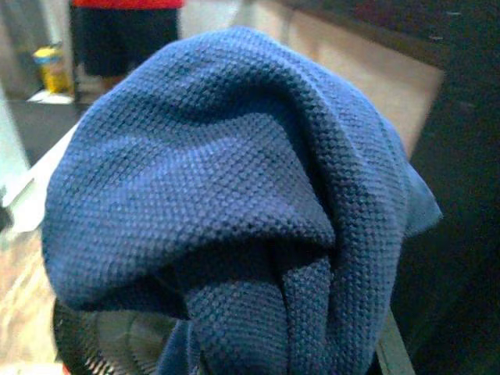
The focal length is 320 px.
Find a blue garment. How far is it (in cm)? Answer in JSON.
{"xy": [233, 196], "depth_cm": 5.6}
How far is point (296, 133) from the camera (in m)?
0.061
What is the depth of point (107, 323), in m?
0.443
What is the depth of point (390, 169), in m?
0.066
